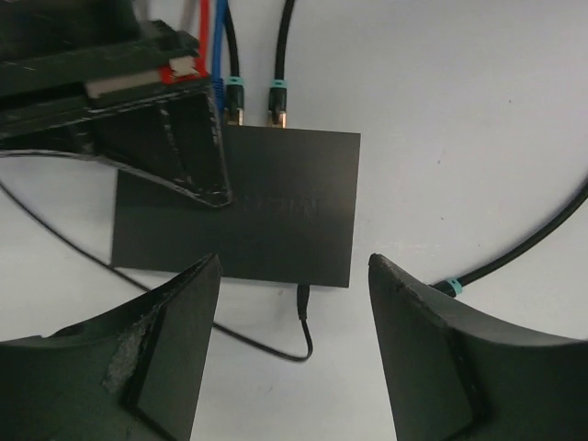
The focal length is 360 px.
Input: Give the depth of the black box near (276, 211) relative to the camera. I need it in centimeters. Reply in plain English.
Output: Approximately 23.6 cm.
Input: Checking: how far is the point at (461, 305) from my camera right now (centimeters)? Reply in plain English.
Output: Its depth is about 9.6 cm.
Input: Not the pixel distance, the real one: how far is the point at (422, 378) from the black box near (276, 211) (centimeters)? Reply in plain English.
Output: About 16.1 cm.
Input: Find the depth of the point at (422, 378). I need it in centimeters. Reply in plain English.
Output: Around 8.9 cm.
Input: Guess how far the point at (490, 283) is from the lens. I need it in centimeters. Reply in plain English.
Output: It's roughly 25.2 cm from the lens.
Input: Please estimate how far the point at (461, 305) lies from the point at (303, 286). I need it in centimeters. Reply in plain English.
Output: Looks like 15.8 cm.
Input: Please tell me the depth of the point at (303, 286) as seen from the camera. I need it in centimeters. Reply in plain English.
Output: Roughly 24.8 cm from the viewpoint.
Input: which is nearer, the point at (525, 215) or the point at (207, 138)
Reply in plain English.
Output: The nearer one is the point at (207, 138).
